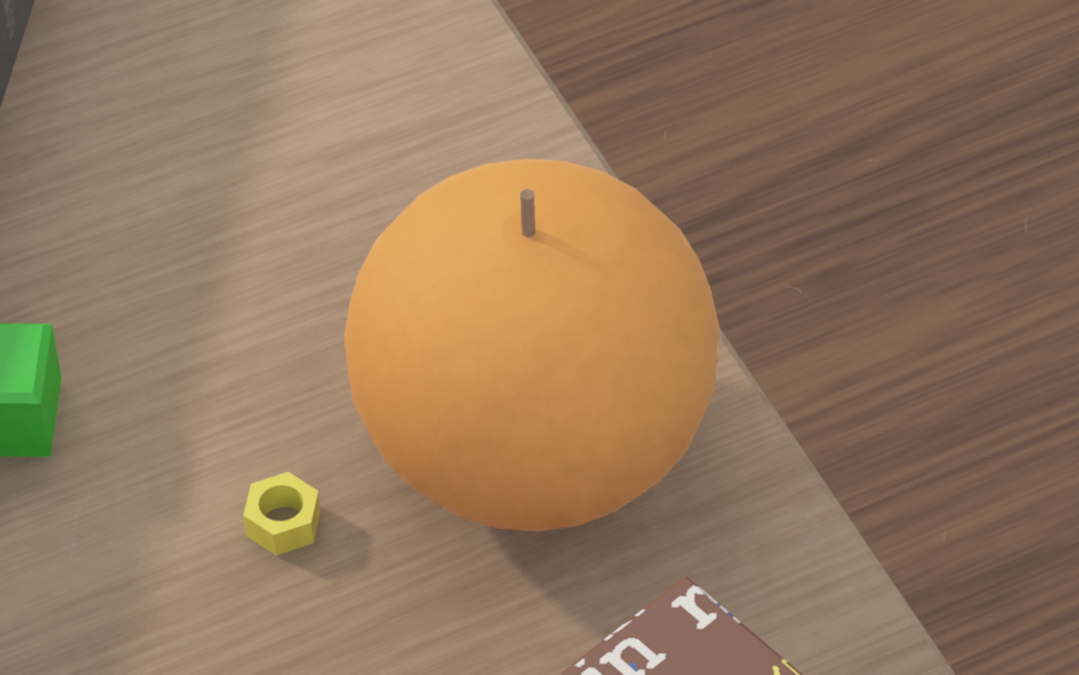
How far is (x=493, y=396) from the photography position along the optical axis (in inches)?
27.00

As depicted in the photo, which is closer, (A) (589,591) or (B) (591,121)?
(A) (589,591)

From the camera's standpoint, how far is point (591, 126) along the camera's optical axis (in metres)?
1.709

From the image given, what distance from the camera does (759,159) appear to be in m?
1.695

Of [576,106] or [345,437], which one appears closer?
[345,437]

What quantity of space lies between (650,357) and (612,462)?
2.0 cm

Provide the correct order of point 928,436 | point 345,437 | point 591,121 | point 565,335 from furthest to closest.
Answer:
point 591,121
point 928,436
point 345,437
point 565,335

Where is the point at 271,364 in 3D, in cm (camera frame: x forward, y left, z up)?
(75.8, 5.2, -0.5)

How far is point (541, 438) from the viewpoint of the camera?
688 millimetres

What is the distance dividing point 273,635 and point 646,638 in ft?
0.359

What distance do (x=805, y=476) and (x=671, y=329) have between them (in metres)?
0.058

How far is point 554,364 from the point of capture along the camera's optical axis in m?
0.685

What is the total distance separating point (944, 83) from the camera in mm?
1722

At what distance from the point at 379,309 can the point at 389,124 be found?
0.106m

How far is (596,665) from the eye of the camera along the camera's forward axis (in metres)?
0.627

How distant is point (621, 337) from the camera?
68.9 centimetres

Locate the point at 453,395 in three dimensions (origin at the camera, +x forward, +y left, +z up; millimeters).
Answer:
(688, 15, -10)
